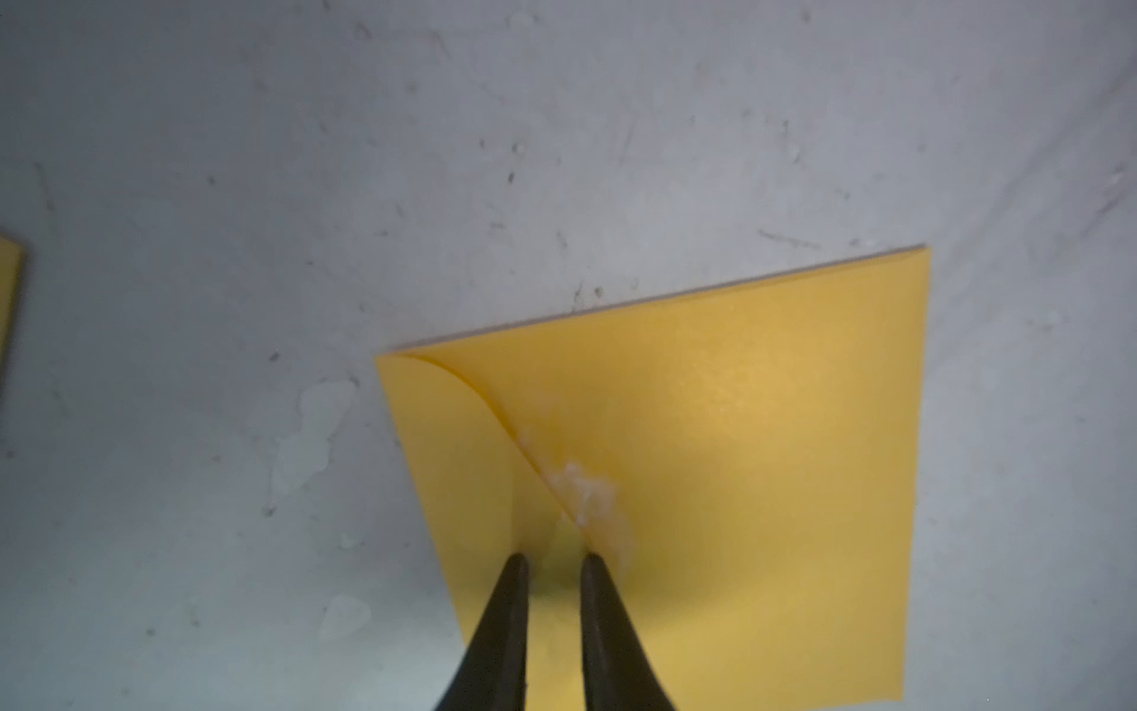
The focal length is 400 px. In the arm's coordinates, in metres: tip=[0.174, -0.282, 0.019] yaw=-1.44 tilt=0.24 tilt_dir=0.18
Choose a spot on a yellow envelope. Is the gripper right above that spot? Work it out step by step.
Yellow envelope: pixel (693, 433)
Going straight down, the gripper lands at: (559, 572)
Offset right in the picture ≈ 0.029 m
Offset up in the picture ≈ 0.035 m
Picture right, in the arm's axes = (cos(yaw), sin(yaw)) = (cos(-1.44), sin(-1.44)) = (0.130, -0.991)
Picture up, in the arm's axes = (-sin(yaw), cos(yaw)) = (0.991, 0.130)
Move = offset right * picture right + offset up * picture up = 0.029 * (0.130, -0.991) + 0.035 * (0.991, 0.130) = (0.038, -0.024) m
Goal = tip + move = (0.174, -0.282) + (0.038, -0.024) = (0.212, -0.306) m
Length of the move = sqrt(0.038^2 + (-0.024)^2) = 0.045 m
Lined up (within 0.02 m)? 0.045 >= 0.02, so no
